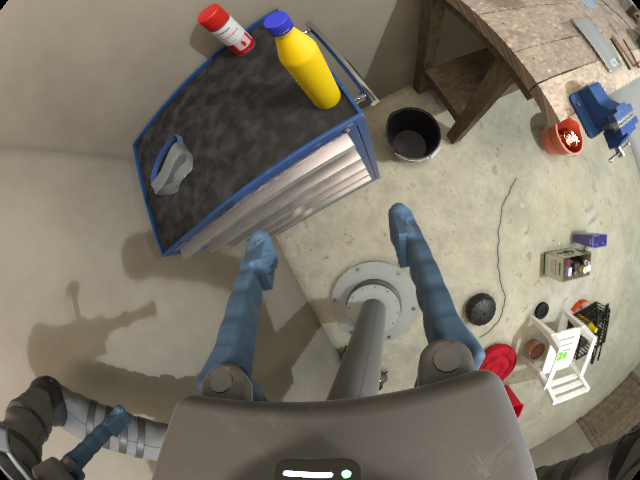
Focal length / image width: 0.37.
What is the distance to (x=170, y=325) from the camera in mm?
621

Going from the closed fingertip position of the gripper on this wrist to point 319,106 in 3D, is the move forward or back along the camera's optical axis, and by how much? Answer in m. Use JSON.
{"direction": "forward", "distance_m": 0.259}

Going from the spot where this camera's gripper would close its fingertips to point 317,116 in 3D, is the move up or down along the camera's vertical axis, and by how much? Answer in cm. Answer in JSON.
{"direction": "up", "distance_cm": 25.7}

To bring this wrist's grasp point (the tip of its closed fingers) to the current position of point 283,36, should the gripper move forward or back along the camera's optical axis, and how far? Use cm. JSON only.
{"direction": "forward", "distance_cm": 5.1}

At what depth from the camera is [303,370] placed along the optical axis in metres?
1.11

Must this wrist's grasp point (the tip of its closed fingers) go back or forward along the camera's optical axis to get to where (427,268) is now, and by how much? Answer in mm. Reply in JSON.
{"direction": "back", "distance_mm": 73}

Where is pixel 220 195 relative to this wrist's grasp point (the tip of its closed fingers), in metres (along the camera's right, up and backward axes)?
(-0.252, 0.106, -0.364)

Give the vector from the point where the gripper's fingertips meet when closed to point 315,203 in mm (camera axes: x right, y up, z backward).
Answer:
(-25, 137, -725)

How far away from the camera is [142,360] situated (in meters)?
0.47

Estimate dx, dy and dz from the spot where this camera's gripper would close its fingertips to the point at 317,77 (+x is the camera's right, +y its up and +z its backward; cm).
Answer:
(-1.2, 26.2, -14.8)

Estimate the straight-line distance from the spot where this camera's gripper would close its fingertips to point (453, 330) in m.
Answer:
0.12

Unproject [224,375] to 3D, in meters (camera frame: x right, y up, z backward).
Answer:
(-0.034, -0.049, -0.071)

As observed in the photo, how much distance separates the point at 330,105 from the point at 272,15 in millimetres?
241

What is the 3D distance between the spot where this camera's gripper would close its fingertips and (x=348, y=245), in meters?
1.27

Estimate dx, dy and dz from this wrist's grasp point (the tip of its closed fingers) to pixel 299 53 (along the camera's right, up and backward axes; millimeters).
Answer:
(-37, 259, -84)

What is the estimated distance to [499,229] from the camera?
1.16m

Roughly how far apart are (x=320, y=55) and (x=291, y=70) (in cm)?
5.1

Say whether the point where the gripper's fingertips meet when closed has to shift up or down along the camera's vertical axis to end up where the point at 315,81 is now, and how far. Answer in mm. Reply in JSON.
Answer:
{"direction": "up", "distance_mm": 260}

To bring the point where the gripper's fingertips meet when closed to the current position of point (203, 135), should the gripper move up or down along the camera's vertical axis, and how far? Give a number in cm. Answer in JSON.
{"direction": "up", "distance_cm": 27.8}
